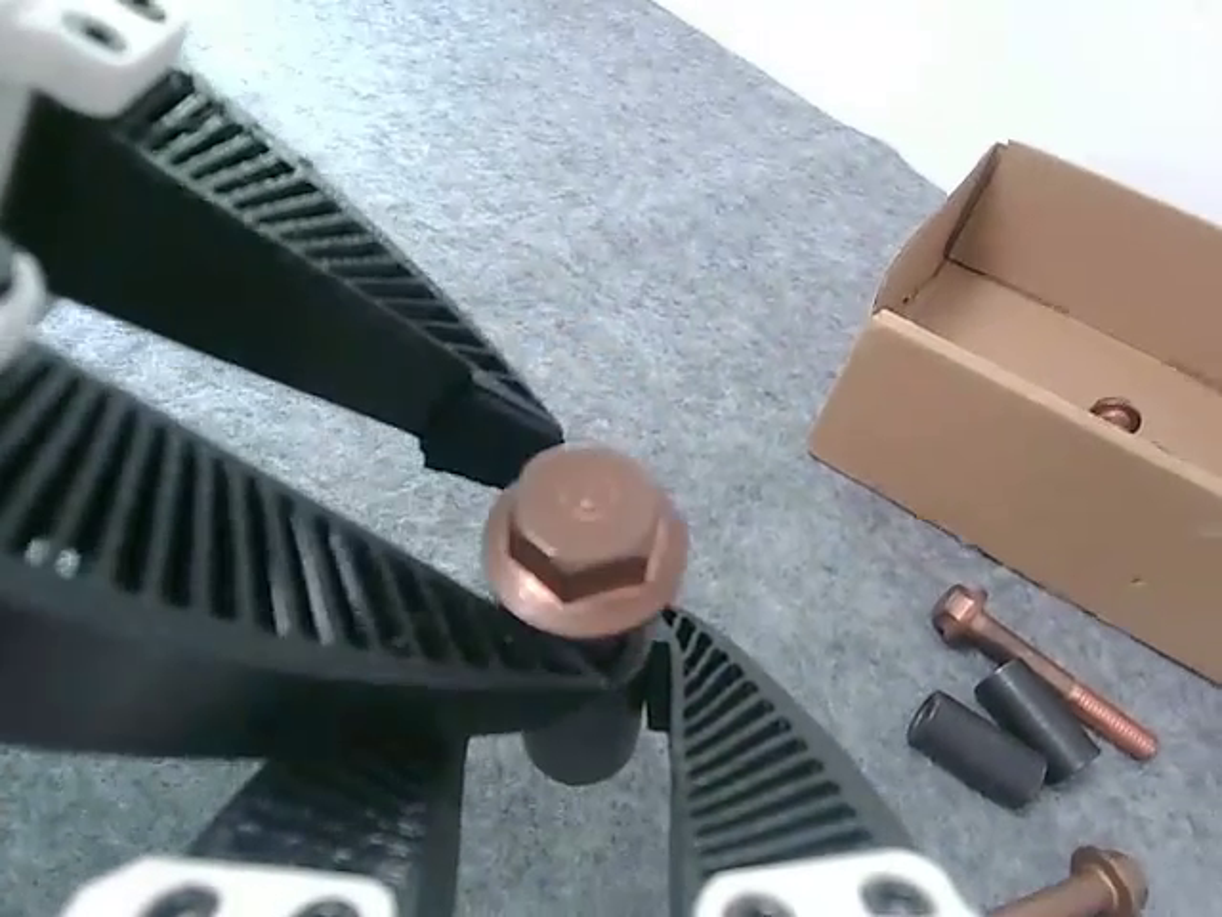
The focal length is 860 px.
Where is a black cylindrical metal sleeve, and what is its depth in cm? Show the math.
Location: (948, 734)
Edges: (960, 778), (994, 725)
Apparent size = √((994 - 960)² + (778 - 725)²) = 63 px
Real size ≈ 1.8 cm
Depth = focal length · real size / apparent size = 860 · 1.8 / 63 = 24.6 cm
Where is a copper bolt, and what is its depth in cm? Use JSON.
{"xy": [961, 619], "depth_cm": 27.3}
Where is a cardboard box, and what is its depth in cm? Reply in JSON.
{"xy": [1054, 291], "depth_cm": 42.6}
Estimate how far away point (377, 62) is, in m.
0.47
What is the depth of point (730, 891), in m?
0.07
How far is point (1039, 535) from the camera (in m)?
0.30
